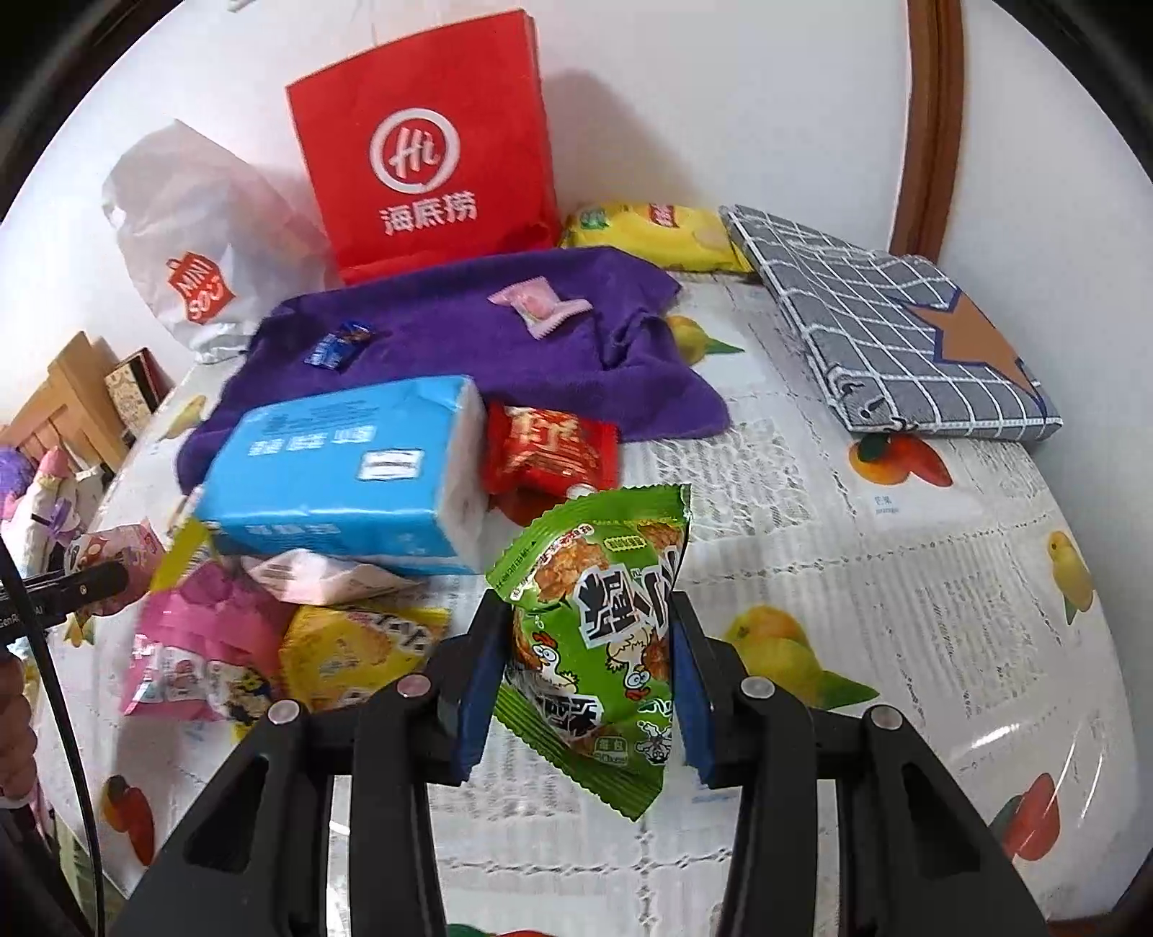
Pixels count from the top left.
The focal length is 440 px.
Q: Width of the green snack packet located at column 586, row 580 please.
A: 3.6 cm
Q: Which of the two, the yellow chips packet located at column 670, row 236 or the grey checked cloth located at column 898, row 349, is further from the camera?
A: the yellow chips packet
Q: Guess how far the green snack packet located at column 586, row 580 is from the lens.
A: 9.4 cm
